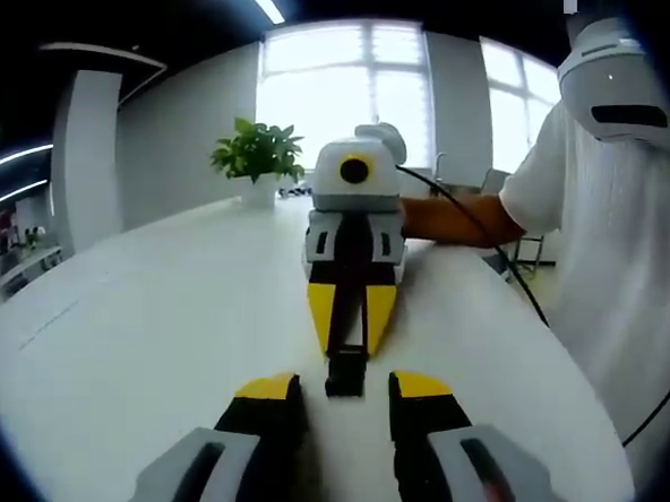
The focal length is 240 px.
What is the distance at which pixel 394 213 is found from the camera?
213 mm

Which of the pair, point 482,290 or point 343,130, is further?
point 343,130

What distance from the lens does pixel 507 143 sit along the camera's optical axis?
6.127 ft

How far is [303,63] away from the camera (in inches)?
76.30

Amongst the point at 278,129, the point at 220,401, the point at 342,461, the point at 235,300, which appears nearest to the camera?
the point at 342,461

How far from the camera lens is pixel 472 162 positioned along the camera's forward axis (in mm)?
1970

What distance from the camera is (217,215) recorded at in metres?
0.729

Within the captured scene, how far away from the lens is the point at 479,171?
1.985 metres

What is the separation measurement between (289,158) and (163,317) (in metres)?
0.806

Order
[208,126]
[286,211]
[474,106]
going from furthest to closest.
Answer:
[208,126] → [474,106] → [286,211]

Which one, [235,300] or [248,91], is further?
[248,91]

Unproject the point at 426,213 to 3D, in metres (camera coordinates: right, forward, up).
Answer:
(0.122, 0.303, 0.052)

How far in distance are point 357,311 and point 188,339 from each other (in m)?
0.127

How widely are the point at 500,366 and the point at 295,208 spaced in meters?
0.702

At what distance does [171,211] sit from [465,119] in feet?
11.467

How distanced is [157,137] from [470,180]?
145.74 inches

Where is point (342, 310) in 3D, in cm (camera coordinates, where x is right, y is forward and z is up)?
(0.5, 16.1, -4.1)

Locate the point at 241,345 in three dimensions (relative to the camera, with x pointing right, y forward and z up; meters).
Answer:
(-0.063, 0.144, -0.063)

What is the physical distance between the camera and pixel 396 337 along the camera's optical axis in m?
0.152

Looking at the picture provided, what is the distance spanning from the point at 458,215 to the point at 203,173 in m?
2.738

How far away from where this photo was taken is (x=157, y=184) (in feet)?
7.835

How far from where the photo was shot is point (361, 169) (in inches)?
7.13

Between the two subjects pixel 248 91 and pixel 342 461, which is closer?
pixel 342 461
